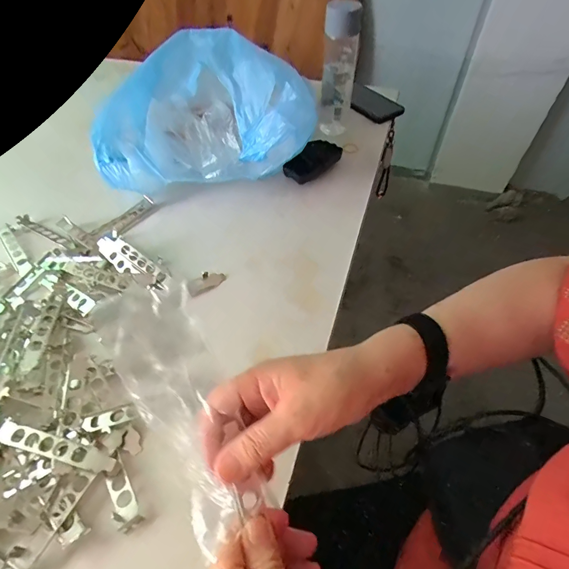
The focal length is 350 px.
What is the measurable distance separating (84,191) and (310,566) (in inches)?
24.36

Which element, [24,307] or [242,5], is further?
[242,5]

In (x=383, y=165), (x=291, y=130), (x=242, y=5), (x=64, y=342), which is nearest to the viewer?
(x=64, y=342)

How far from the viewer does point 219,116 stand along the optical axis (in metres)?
0.59

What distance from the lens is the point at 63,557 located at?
29.3 cm

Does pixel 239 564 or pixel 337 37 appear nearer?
pixel 239 564

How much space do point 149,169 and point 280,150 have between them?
0.20 meters

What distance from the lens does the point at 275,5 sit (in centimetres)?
123.6

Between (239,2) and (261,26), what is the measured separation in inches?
4.75

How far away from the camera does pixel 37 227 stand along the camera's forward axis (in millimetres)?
535

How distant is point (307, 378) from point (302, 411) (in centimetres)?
2.4

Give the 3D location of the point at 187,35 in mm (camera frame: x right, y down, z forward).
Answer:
(-168, -432, 615)

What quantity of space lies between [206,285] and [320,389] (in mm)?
269

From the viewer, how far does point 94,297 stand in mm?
442

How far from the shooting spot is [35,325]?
418 millimetres

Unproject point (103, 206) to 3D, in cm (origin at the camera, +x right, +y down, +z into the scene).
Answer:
(-31.0, -13.4, 60.8)

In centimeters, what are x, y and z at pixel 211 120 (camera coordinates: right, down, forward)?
(-12.2, -27.2, 58.8)

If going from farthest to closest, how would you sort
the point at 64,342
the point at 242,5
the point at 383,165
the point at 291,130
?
the point at 242,5 > the point at 383,165 > the point at 291,130 > the point at 64,342

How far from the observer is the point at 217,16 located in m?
1.31

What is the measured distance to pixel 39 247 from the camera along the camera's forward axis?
0.51 metres

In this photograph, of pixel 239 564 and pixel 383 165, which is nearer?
pixel 239 564

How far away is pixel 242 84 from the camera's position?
0.54 metres

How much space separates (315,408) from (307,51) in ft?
4.54
